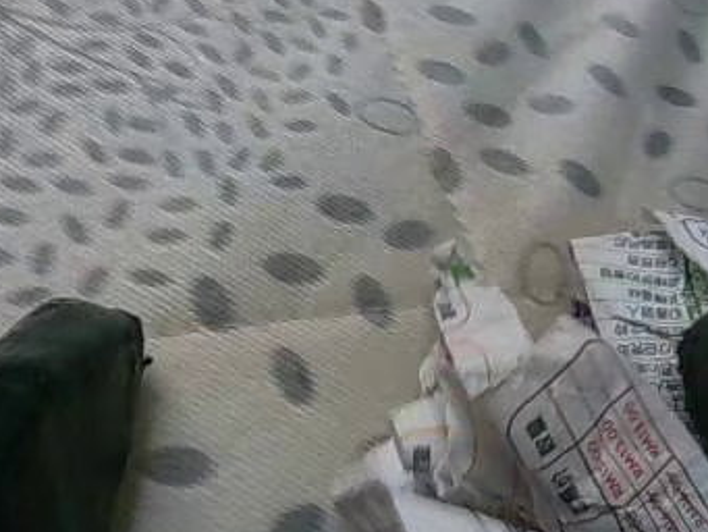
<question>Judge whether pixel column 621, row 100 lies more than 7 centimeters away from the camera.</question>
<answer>yes</answer>
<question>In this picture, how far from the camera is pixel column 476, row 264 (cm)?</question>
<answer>12.6 centimeters from the camera.</answer>
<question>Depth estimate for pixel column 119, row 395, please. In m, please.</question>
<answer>About 0.085 meters from the camera.</answer>
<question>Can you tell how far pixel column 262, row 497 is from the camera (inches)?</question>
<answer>That's 3.9 inches.</answer>
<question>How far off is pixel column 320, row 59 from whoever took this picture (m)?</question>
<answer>About 0.141 meters.</answer>
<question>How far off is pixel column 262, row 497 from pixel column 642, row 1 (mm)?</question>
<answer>127 millimeters</answer>
